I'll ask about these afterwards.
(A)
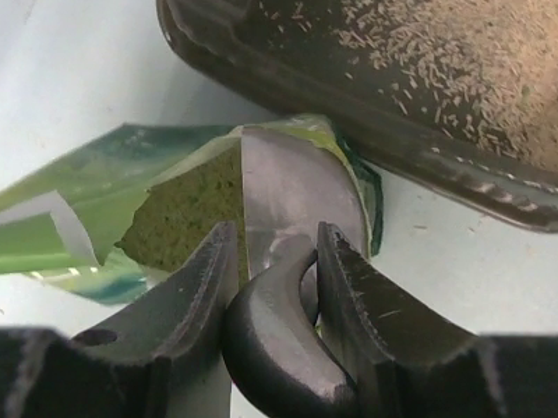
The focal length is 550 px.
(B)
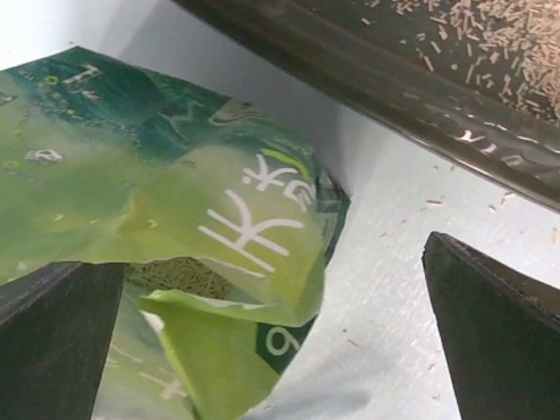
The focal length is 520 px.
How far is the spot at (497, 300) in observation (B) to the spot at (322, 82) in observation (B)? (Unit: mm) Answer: Somewhere around 195 millimetres.
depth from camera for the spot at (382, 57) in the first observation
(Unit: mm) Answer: I'd estimate 416 millimetres.
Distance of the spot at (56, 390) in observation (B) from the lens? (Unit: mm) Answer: 106 millimetres from the camera.
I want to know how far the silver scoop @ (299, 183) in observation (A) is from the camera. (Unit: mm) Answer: It's 179 millimetres away.
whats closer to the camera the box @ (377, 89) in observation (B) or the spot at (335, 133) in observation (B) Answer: The closer one is the box @ (377, 89) in observation (B).
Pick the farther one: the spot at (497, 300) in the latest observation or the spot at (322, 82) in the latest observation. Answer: It's the spot at (322, 82) in the latest observation.
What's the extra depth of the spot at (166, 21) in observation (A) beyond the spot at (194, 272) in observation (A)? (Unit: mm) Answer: 268 millimetres.
